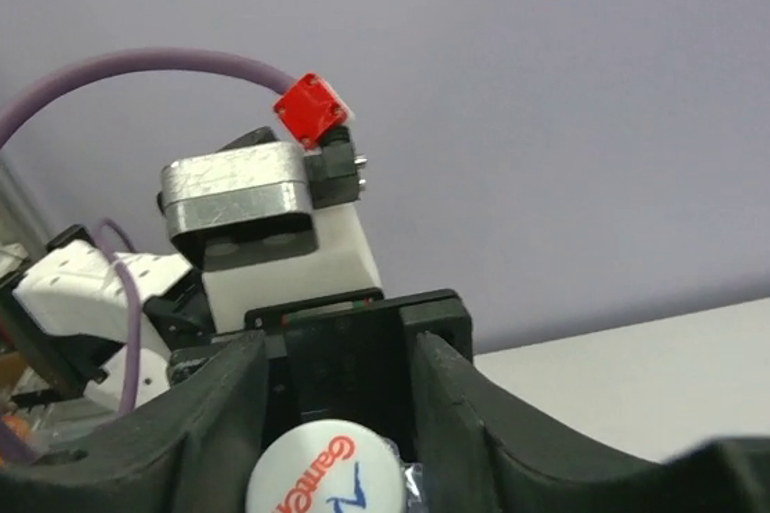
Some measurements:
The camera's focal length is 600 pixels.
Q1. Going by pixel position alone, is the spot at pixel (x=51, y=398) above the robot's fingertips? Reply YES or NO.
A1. NO.

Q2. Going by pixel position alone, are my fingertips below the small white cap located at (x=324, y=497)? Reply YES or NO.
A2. NO.

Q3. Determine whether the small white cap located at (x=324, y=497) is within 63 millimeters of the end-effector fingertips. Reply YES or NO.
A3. YES.

